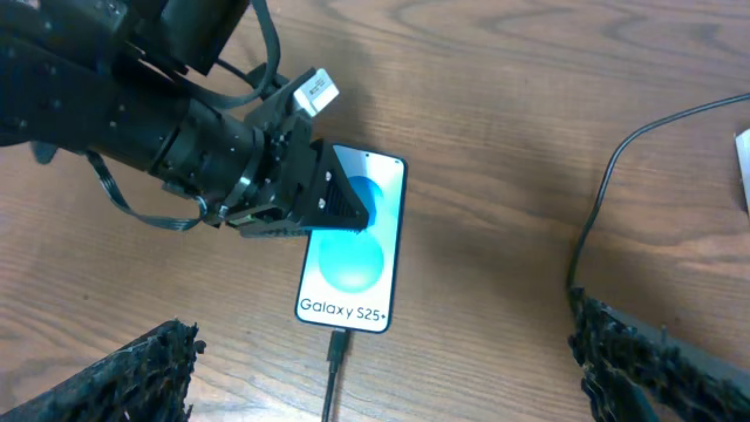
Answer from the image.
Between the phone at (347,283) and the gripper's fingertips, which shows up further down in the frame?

The gripper's fingertips

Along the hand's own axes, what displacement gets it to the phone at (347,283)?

21 millimetres to the left, 112 millimetres down and 185 millimetres forward

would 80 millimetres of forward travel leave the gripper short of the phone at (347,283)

Yep

